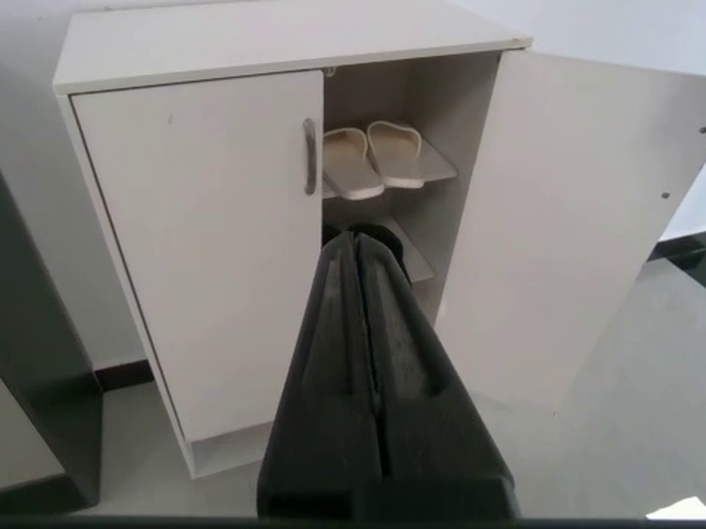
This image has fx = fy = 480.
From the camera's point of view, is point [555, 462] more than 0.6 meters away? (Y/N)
Y

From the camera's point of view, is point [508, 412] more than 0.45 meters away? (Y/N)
Y

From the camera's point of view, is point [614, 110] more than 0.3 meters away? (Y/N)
Y

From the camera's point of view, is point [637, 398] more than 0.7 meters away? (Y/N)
Y

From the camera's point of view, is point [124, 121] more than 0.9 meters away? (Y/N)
N

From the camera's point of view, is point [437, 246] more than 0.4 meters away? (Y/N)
Y

